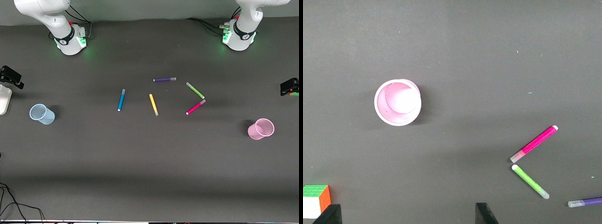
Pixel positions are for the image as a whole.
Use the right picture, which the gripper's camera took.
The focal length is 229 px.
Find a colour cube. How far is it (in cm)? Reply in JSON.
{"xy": [312, 200], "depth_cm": 54.1}
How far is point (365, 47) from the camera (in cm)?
50.3
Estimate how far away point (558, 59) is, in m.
0.506
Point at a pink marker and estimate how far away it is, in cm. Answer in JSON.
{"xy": [535, 143], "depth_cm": 55.2}
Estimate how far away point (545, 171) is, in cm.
58.0
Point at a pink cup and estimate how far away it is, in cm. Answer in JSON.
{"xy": [398, 102], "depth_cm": 53.0}
